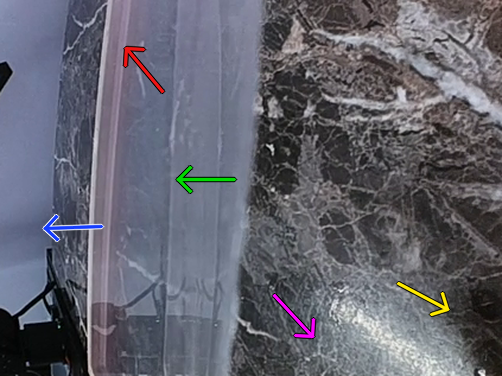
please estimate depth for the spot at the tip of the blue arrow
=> It's roughly 64.6 cm from the lens.
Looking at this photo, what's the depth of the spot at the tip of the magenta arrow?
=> I'd say 14.3 cm.
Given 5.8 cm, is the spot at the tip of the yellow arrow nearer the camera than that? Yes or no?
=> No.
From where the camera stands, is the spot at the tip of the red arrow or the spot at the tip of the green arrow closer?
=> Pretty sure it's the spot at the tip of the green arrow.
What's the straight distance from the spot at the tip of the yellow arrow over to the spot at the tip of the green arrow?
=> Around 16.5 cm.
